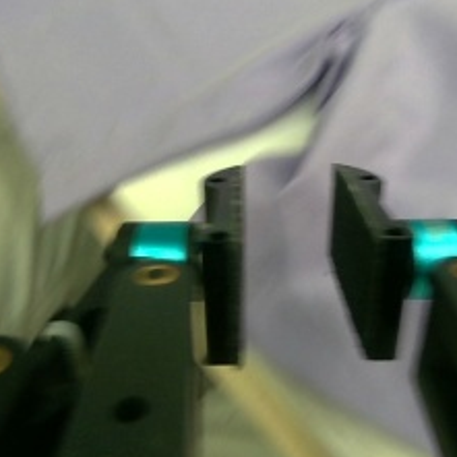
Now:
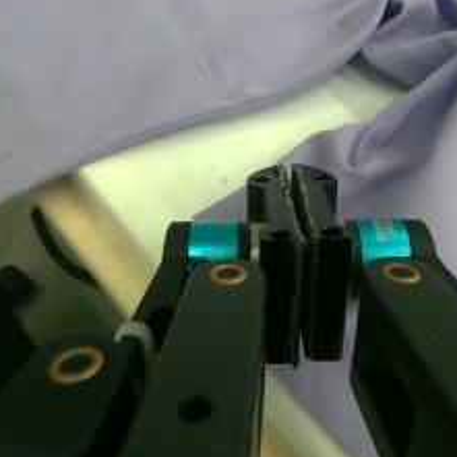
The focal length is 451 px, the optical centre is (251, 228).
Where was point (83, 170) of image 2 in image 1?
[119, 187]
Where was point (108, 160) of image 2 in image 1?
[137, 178]
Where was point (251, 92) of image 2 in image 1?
[236, 122]
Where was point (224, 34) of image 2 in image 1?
[218, 85]
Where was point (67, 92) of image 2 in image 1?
[109, 136]
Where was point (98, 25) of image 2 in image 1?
[131, 90]
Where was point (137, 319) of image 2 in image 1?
on the gripper
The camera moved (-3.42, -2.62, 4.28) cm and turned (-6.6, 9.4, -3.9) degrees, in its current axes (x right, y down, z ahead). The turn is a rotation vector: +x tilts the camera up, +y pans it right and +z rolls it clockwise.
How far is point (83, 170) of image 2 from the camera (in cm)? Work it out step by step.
Match in image 1: (119, 187)
Lens distortion: small
Corrected for the turn = (119, 187) rotated by (6.6, -9.4, 3.9) degrees = (36, 117)
Disparity in y = 117 − 170 = -53 px
Pixels from centre = 117 − 228 = -111 px
Depth = (focal length × move down − pixels from centre × move ahead) / disparity = (451 × (-2.62) − (-111) × 4.28) / (-53) = (-1181.62 − (-475.08)) / (-53) = -706.54 / (-53) = 13.3 cm
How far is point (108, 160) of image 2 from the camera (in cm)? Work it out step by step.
Match in image 1: (137, 178)
Lens distortion: small
Corrected for the turn = (137, 178) rotated by (6.6, -9.4, 3.9) degrees = (57, 109)
Disparity in x = 57 − 108 = -51 px
Pixels from centre = 57 − 251 = -194 px
Depth = (focal length × move right − pixels from centre × move ahead) / disparity = (451 × (-3.42) − (-194) × 4.28) / (-51) = (-1542.42 − (-830.32)) / (-51) = -712.1 / (-51) = 14.0 cm
